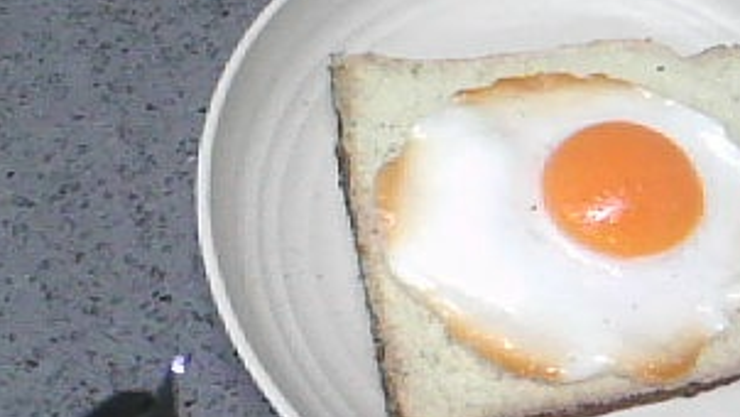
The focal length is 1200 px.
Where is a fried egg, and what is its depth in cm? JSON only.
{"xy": [584, 224], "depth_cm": 29.9}
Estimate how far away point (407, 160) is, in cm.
29.9
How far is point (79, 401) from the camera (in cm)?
28.2
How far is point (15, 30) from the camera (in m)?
0.331
